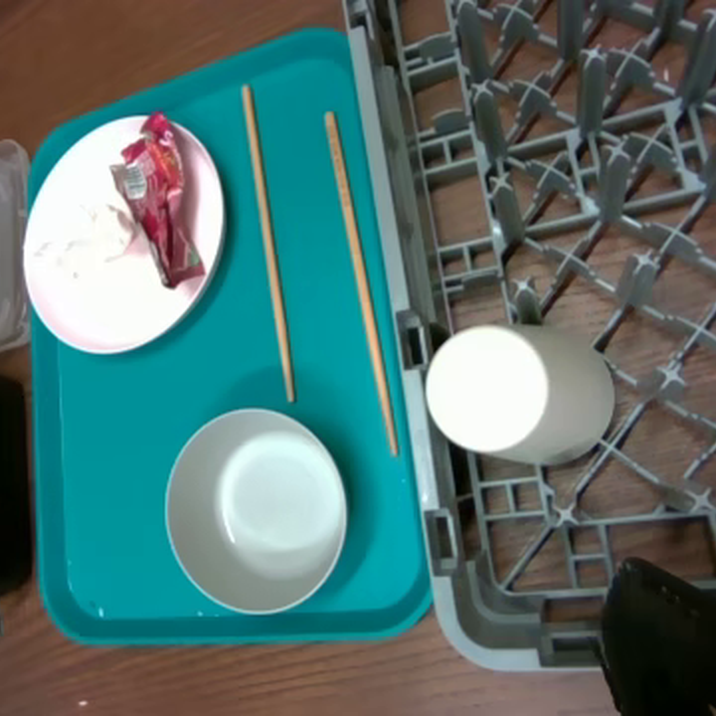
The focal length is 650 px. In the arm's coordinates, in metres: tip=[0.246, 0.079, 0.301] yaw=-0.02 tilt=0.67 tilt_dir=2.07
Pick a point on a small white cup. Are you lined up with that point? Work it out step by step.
Small white cup: at (522, 390)
Where the gripper would land, going straight down: (488, 487)
Offset right in the image ≈ 0.024 m
Offset up in the image ≈ 0.046 m
Image right, in the arm's axes = (cos(yaw), sin(yaw)) = (cos(-0.02), sin(-0.02)) = (1.000, -0.020)
Image up, in the arm's axes = (-sin(yaw), cos(yaw)) = (0.020, 1.000)
Move = offset right × image right + offset up × image up = 0.024 × (1.000, -0.020) + 0.046 × (0.020, 1.000) = (0.025, 0.046) m
Goal = tip + move = (0.246, 0.079) + (0.025, 0.046) = (0.271, 0.125) m
Distance to move = √(0.025² + 0.046²) = 0.052 m
Lined up (within 0.02 m)? 0.052 ≥ 0.02, so no
